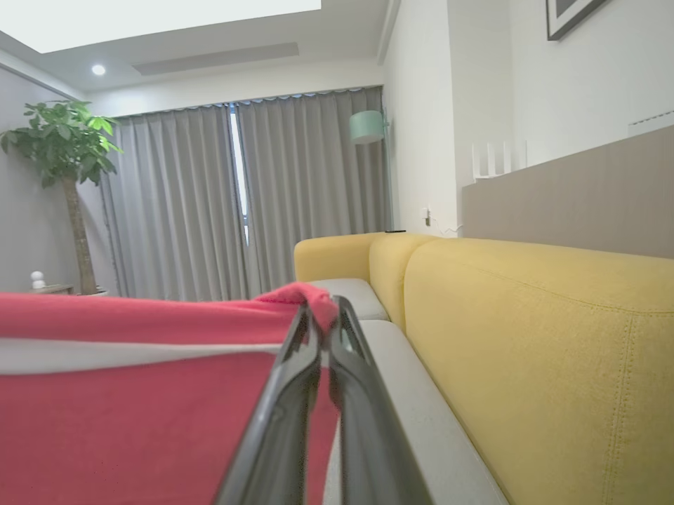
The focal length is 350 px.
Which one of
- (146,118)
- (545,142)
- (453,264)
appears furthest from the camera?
(146,118)

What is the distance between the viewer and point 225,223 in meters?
3.51

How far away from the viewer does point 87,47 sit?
8.852ft

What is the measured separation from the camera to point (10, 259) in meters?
2.34

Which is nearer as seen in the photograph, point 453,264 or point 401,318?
point 453,264

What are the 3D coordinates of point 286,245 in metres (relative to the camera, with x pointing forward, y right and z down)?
(3.527, -0.513, -0.065)

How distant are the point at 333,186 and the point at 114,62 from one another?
7.143 feet

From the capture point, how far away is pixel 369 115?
2.90 meters

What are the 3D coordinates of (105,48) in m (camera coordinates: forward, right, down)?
(2.744, -1.842, -1.634)

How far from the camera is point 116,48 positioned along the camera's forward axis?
2777mm

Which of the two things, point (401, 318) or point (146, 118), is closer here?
point (401, 318)

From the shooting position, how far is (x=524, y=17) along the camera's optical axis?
4.837ft

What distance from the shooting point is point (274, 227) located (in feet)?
11.54

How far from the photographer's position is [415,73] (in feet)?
7.21

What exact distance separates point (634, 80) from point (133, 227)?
3840 millimetres

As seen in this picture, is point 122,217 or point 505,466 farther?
point 122,217

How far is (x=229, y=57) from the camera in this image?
3136 millimetres

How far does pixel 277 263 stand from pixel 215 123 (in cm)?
149.5

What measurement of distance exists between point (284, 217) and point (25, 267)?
2.15m

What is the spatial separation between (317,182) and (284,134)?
21.99 inches

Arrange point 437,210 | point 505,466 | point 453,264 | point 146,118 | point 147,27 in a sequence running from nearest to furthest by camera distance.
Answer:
1. point 505,466
2. point 453,264
3. point 437,210
4. point 147,27
5. point 146,118

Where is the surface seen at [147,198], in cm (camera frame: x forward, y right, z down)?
(347.2, -192.9, -54.6)

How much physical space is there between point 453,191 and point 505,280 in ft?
3.67
